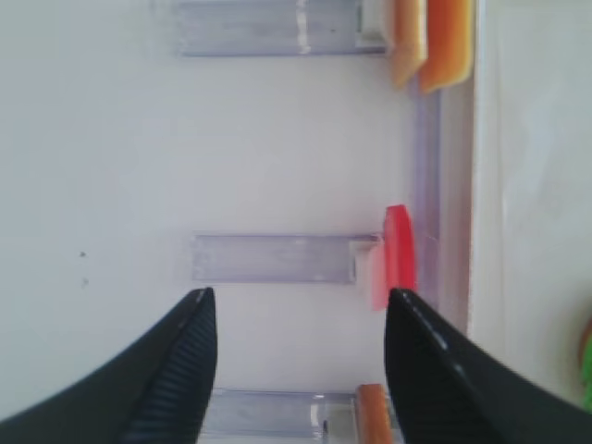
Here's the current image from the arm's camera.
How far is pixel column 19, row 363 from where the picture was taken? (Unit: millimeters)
Roughly 337 millimeters.
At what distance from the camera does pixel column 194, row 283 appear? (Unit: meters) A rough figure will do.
About 0.32 meters.
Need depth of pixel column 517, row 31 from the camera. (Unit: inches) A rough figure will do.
Roughly 11 inches from the viewpoint.
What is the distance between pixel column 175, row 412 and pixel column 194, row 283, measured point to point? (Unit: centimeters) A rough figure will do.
Close to 24 centimeters.
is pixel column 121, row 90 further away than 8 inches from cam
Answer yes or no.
Yes
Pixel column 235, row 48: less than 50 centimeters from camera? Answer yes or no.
Yes
